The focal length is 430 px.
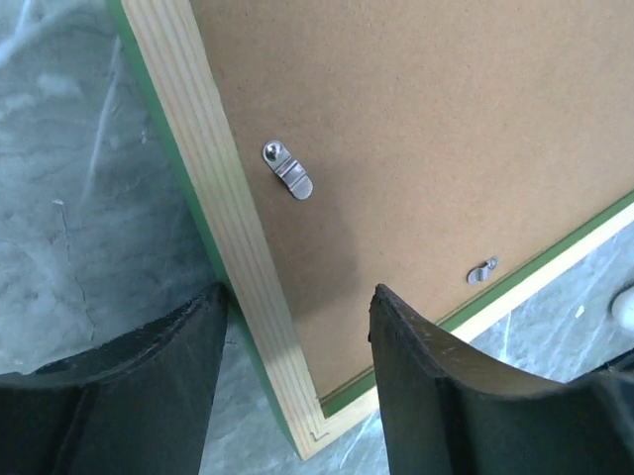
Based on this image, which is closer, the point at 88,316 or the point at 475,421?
the point at 475,421

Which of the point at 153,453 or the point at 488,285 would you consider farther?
the point at 488,285

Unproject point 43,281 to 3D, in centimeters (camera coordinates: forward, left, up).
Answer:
(12.1, 7.8, -1.3)

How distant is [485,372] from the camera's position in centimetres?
7.4

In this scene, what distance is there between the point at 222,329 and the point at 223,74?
0.255ft

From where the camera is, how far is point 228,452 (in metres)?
0.18

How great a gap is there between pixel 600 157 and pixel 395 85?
0.16 m

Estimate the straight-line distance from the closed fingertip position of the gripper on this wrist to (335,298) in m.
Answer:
0.03

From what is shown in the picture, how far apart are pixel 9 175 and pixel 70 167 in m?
0.01

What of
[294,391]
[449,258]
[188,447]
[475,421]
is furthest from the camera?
[449,258]

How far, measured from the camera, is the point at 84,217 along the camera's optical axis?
121 millimetres

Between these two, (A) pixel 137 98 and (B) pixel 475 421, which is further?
(A) pixel 137 98

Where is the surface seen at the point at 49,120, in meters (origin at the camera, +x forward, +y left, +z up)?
(0.109, 0.069, 0.030)

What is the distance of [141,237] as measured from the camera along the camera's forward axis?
0.13m

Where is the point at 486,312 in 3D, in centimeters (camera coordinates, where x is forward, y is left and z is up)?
(21.9, -8.7, -3.8)

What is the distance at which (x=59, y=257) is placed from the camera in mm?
121

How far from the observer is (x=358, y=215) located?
0.16 meters

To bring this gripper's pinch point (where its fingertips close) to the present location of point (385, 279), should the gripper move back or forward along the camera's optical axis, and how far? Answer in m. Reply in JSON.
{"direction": "forward", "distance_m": 0.031}

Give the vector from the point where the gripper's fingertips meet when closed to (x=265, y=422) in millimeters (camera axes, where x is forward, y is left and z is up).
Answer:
(36, 15, -62)

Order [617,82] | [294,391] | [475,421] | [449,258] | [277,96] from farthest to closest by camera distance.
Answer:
[617,82]
[449,258]
[294,391]
[277,96]
[475,421]

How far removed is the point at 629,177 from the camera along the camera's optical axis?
0.26 metres

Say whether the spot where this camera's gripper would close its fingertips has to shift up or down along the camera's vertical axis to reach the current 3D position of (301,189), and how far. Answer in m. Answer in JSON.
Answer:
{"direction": "up", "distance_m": 0.034}

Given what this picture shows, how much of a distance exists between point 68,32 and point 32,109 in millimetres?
21

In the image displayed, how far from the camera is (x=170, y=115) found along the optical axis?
0.365 ft

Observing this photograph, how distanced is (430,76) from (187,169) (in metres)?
0.09

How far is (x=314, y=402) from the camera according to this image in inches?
6.84

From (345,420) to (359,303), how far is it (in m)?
0.06
